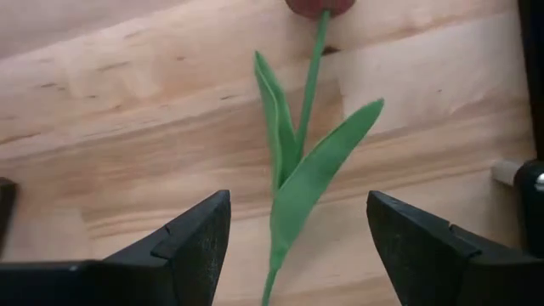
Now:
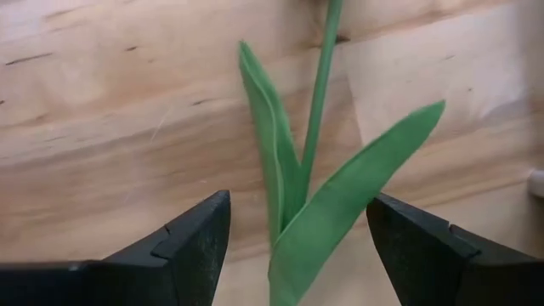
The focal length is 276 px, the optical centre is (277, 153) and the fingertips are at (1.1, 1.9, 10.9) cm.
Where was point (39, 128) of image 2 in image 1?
[117, 114]
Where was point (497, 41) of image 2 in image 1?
[464, 51]
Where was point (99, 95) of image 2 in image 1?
[157, 91]
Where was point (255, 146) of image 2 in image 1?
[264, 131]
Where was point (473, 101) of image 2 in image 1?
[442, 100]
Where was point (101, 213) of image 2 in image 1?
[157, 176]
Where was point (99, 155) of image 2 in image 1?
[156, 134]
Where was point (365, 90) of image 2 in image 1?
[352, 90]
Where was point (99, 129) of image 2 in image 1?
[156, 115]
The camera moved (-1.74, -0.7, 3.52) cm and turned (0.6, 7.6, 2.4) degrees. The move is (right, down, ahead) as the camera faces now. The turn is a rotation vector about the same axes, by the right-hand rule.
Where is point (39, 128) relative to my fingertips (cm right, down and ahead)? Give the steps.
In image 1: (117, 114)
Lens distortion: small, but the shift is too small to rely on once the turn is undone
Estimated depth ≈ 10.9 cm
Right of the camera = (x − centre x) × depth ÷ focal length = (39 − 277) × 10.9 ÷ 276 = -9.4 cm
Down from the camera = (y − centre y) × depth ÷ focal length = (128 − 153) × 10.9 ÷ 276 = -1.0 cm
Offset = (right, down, depth) − fingertips = (-9.4, -1.0, 10.9) − (1.1, 1.9, 10.9) = (-10.5, -2.9, 0.0) cm
Between the fingers? no
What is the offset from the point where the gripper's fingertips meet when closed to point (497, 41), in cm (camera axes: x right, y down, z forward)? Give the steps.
In image 1: (464, 51)
Lens distortion: small
Corrected for the turn = (464, 51) rotated by (-0.6, -7.6, -2.4) degrees = (410, 55)
Shift in x = 410 − 497 = -87 px
Pixels from centre = 410 − 277 = 133 px
Depth = (focal length × move right − pixels from centre × move ahead) ÷ shift = (276 × (-1.74) − 133 × 3.52) ÷ (-87) = (-480.24 − 468.16) ÷ (-87) = -948.4 ÷ (-87) = 10.9 cm
Right of the camera = (x − centre x) × depth ÷ focal length = (497 − 277) × 10.9 ÷ 276 = 8.7 cm
Down from the camera = (y − centre y) × depth ÷ focal length = (41 − 153) × 10.9 ÷ 276 = -4.4 cm
Offset = (right, down, depth) − fingertips = (8.7, -4.4, 10.9) − (1.1, 1.9, 10.9) = (7.6, -6.3, 0.0) cm
Between the fingers? no
